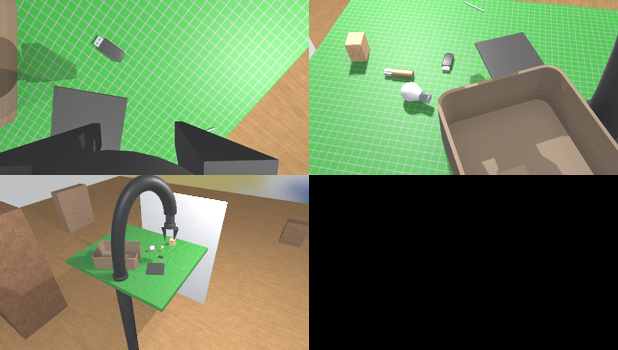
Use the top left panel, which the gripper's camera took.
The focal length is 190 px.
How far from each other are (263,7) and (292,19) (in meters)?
0.04

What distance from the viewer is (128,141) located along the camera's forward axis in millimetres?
304

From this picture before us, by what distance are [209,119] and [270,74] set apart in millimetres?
111

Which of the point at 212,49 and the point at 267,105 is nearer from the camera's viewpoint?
the point at 212,49

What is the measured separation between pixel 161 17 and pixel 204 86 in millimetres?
117

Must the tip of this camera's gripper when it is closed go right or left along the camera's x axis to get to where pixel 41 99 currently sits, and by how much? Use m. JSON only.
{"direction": "left", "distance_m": 0.160}

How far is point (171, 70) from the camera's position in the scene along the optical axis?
0.28 meters

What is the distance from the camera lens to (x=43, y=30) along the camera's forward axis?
0.868 ft

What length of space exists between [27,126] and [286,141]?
1.47 m

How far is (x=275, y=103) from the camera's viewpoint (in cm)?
119.2

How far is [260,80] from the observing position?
28.5 centimetres

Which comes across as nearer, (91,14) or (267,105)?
(91,14)

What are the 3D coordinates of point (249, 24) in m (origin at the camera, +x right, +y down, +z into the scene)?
(0.133, -0.088, 0.267)

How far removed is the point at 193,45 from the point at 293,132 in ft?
4.39

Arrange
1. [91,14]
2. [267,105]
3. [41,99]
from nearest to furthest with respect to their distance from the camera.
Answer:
[91,14]
[41,99]
[267,105]

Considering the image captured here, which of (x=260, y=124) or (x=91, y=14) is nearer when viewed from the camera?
(x=91, y=14)

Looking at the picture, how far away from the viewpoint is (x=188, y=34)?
269mm

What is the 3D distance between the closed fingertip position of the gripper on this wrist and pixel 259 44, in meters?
0.24

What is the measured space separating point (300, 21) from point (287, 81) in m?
1.08

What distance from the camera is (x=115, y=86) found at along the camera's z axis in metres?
0.28

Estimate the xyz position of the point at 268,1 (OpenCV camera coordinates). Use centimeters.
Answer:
(15.7, -11.8, 26.0)

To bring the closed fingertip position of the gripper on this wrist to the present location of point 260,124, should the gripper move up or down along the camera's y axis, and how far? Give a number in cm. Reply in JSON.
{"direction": "down", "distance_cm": 21.0}

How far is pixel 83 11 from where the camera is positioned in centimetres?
26.0

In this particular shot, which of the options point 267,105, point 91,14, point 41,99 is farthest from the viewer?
point 267,105

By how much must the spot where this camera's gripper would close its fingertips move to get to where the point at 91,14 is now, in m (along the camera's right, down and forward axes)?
(-0.075, -0.131, 0.135)

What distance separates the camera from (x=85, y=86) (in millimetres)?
283

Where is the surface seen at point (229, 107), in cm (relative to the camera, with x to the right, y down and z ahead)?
(11.7, 3.1, 29.3)
